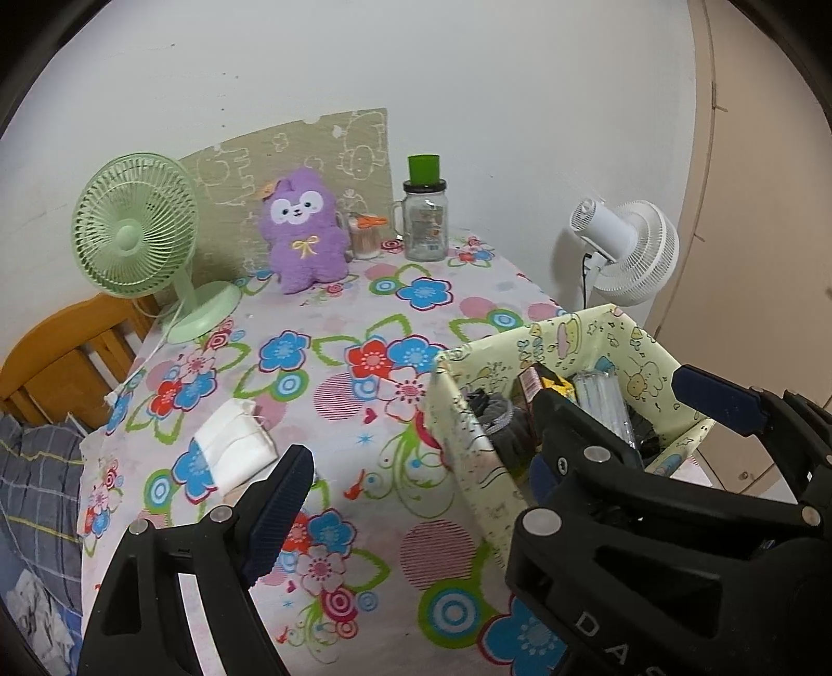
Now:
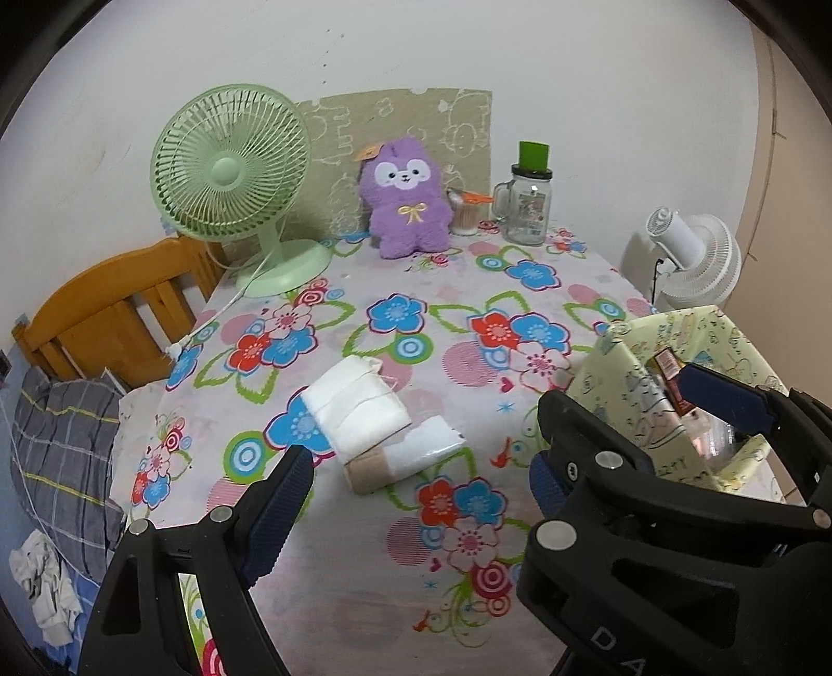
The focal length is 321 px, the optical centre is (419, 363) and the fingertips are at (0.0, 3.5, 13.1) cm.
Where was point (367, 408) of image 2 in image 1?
[237, 447]
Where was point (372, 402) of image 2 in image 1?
[241, 442]
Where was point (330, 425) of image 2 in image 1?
[212, 463]
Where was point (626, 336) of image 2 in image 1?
[463, 362]
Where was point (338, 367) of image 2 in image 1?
[220, 410]
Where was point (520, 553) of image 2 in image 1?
[367, 581]
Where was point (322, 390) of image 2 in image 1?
[207, 431]
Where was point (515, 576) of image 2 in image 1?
[361, 604]
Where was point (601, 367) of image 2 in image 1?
[435, 398]
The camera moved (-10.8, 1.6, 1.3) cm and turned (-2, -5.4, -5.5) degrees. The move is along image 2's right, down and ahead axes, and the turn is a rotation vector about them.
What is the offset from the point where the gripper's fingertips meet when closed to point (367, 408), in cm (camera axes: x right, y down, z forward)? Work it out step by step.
Match in image 1: (237, 447)
Lens distortion: too large to triangulate
Estimated depth ~ 26.2 cm
Right of the camera ~ -4.4 cm
Down from the camera ~ 3.7 cm
From the fingertips = (right, down, depth) - fingertips = (-4.4, 3.7, 26.2) - (0.0, 3.5, 13.1) = (-4.4, 0.2, 13.1) cm
Would closing now pinch that exact spot? no
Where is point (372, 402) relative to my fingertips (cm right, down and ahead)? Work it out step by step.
Match in image 1: (241, 442)
Lens distortion: too large to triangulate
Estimated depth ~ 26.5 cm
Right of the camera = (x - centre x) * depth / focal length = (372 - 419) * 26.5 / 321 = -3.9 cm
Down from the camera = (y - centre y) * depth / focal length = (402 - 363) * 26.5 / 321 = 3.2 cm
From the fingertips = (right, down, depth) - fingertips = (-3.9, 3.2, 26.5) - (0.0, 3.5, 13.1) = (-3.9, -0.3, 13.4) cm
Would closing now pinch that exact spot? no
